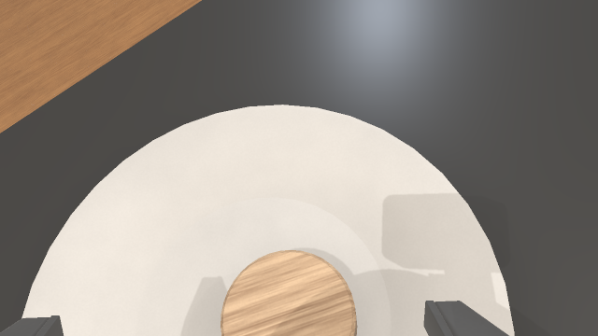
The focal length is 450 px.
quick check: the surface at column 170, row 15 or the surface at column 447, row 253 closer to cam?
The surface at column 447, row 253

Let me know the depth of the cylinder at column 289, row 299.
16.3 centimeters

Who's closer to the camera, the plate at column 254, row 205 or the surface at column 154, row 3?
The plate at column 254, row 205

